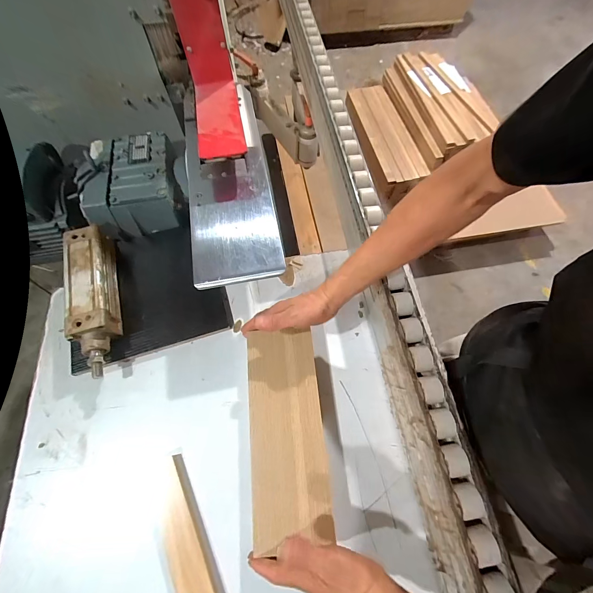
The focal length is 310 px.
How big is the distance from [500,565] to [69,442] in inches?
23.85

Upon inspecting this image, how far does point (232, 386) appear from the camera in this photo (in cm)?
52.5

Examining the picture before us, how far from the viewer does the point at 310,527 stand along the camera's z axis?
401mm

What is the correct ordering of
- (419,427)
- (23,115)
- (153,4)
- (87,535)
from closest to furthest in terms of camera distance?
(419,427), (87,535), (153,4), (23,115)

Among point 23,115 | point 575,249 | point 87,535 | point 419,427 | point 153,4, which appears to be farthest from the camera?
point 575,249

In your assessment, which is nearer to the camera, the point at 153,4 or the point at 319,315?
the point at 319,315

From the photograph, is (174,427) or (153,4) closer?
(174,427)

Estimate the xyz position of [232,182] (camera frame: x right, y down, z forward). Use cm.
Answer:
(-11.5, -20.4, 55.3)

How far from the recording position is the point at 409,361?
1.369 feet

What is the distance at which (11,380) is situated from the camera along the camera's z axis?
1.328 meters

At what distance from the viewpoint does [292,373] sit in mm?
483

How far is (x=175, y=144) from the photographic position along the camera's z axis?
2.724ft

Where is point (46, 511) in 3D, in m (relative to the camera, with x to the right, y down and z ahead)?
(-0.371, 0.318, 0.456)

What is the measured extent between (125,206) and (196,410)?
407 millimetres

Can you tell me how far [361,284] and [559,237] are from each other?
189.8cm

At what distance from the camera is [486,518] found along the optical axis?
34.4cm

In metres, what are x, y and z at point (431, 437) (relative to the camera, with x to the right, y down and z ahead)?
(0.167, 0.174, 0.379)

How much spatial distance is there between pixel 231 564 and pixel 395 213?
0.532 m

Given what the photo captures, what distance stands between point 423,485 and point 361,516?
102 mm

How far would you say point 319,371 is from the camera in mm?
529

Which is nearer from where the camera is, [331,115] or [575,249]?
[331,115]

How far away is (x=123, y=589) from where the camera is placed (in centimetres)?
42.6

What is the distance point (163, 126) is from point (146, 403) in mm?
683
